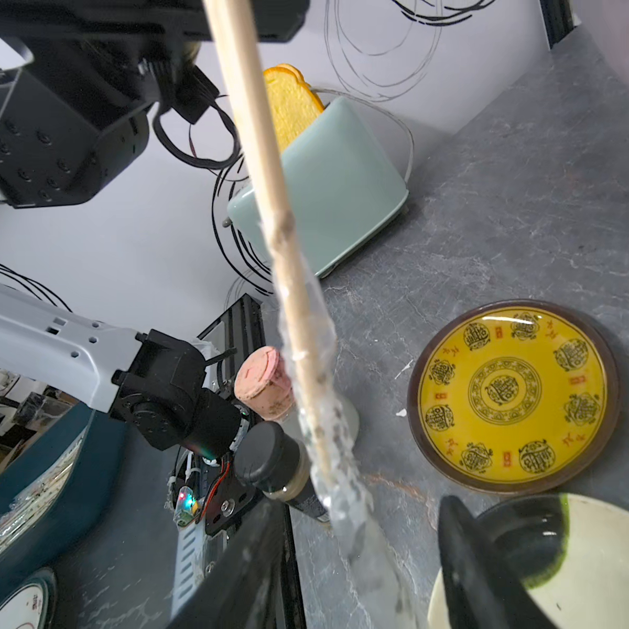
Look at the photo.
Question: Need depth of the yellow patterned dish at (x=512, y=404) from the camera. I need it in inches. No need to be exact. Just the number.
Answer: 10

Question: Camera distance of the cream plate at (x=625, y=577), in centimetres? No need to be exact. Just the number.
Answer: 18

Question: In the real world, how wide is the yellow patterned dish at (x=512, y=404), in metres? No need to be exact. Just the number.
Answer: 0.15

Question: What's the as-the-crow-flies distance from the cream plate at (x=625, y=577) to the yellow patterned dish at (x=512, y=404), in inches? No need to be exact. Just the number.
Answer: 4

